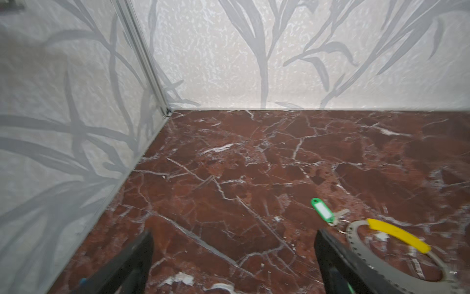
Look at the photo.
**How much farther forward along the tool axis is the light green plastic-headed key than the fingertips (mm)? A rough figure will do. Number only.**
179

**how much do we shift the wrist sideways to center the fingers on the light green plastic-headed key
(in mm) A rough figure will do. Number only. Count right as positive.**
+171

